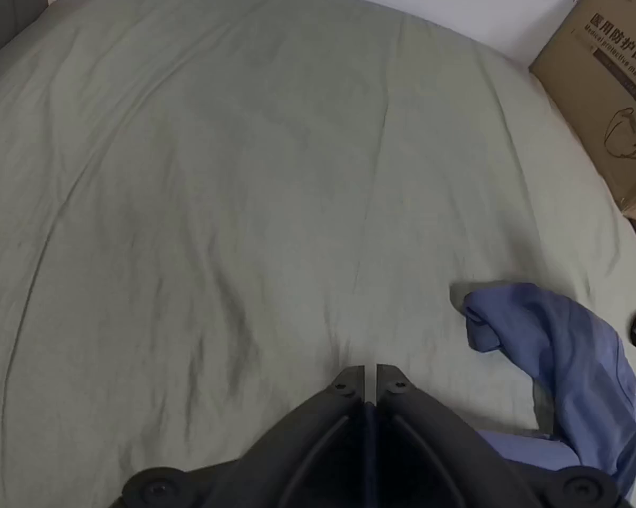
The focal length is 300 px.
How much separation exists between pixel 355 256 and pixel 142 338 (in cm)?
17.3

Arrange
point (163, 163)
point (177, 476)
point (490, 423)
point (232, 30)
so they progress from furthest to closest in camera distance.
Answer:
1. point (232, 30)
2. point (163, 163)
3. point (490, 423)
4. point (177, 476)

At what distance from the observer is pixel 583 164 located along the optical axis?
0.46m

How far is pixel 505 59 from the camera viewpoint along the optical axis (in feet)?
2.09

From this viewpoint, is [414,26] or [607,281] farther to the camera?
[414,26]

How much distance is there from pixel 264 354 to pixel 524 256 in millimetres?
288

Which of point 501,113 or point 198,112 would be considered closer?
point 198,112

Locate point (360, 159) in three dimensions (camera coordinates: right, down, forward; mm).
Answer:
(41, -96, 294)

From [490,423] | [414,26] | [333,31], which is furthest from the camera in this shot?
[414,26]

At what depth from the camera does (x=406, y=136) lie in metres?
0.33

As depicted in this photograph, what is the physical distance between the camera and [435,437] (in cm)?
6.3

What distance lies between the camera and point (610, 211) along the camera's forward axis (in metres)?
0.40

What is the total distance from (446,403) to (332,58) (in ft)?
1.48

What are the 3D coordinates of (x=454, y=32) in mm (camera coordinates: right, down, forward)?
(350, -620, 624)

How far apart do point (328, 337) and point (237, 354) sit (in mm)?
65

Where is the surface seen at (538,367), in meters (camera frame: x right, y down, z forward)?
(0.198, 0.109, 0.214)

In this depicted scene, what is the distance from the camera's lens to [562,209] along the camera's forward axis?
13.78 inches

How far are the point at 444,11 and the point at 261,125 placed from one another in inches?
28.63

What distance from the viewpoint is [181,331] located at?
0.19 m

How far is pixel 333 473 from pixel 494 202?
0.34m

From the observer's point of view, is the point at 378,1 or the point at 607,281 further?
the point at 378,1

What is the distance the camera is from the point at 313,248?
0.783 feet

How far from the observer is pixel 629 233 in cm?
40.2
